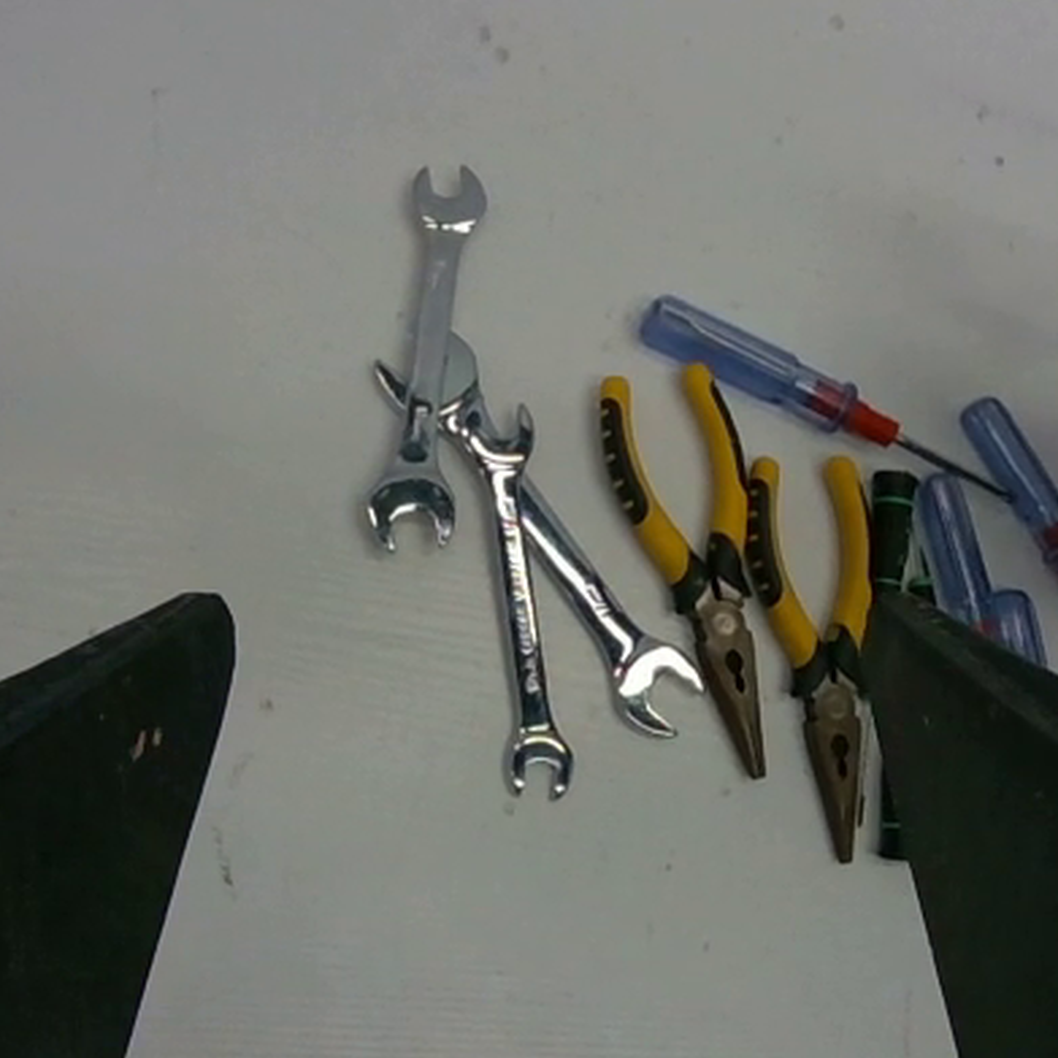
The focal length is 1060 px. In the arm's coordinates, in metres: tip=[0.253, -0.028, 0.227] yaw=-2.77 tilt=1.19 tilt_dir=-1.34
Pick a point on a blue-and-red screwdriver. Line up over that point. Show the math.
Blue-and-red screwdriver: at (677, 328)
Spot straight below the gripper: (345, 727)
Error right in the image ≈ 0.121 m
Error up in the image ≈ 0.158 m
Image right, in the arm's axes = (cos(yaw), sin(yaw)) = (cos(-2.77), sin(-2.77)) = (-0.932, -0.363)
Image up, in the arm's axes = (-sin(yaw), cos(yaw)) = (0.363, -0.932)
Move = error right · image right + error up · image up = 0.121 · (-0.932, -0.363) + 0.158 · (0.363, -0.932) = (-0.055, -0.191) m
Target = tip + move = (0.253, -0.028) + (-0.055, -0.191) = (0.198, -0.219) m
Length of the move = √((-0.055)² + (-0.191)²) = 0.199 m
Lined up before moving (within 0.02 m)? 0.199 ≥ 0.02, so no
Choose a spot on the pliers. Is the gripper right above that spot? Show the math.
Pliers: at (707, 585)
Spot straight below the gripper: (345, 727)
Error right in the image ≈ 0.132 m
Error up in the image ≈ 0.055 m
Image right, in the arm's axes = (cos(yaw), sin(yaw)) = (cos(-2.77), sin(-2.77)) = (-0.932, -0.363)
Image up, in the arm's axes = (-sin(yaw), cos(yaw)) = (0.363, -0.932)
Move = error right · image right + error up · image up = 0.132 · (-0.932, -0.363) + 0.055 · (0.363, -0.932) = (-0.103, -0.099) m
Target = tip + move = (0.253, -0.028) + (-0.103, -0.099) = (0.150, -0.127) m
Length of the move = √((-0.103)² + (-0.099)²) = 0.143 m
Lined up (within 0.02 m)? 0.143 ≥ 0.02, so no
